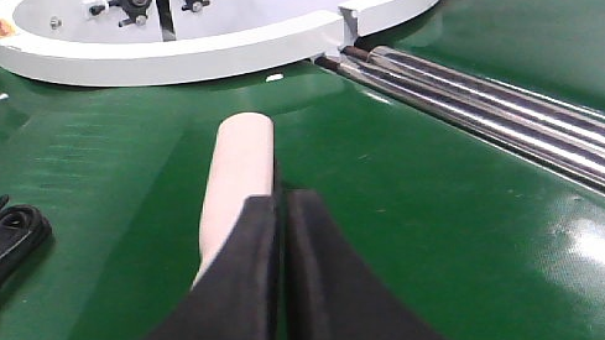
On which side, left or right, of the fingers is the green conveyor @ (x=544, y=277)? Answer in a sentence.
Relative to my fingers, the green conveyor @ (x=544, y=277) is on my right.
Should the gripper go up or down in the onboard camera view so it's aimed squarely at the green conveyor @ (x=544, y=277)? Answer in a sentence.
In the camera picture, the vertical way to aim at the green conveyor @ (x=544, y=277) is down.
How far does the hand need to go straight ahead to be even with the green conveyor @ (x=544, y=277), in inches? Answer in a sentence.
Looking down the gripper's axis, the fingertips are behind the green conveyor @ (x=544, y=277) by 6.8 inches.
